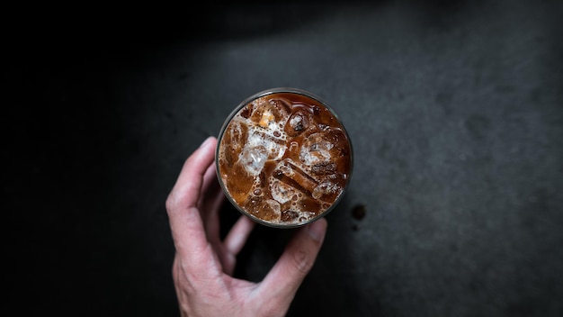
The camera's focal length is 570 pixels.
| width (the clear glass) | 3.2 in |
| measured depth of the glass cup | 13.4 in |
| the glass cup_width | 3.3 in |
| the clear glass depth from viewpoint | 13.4 in |
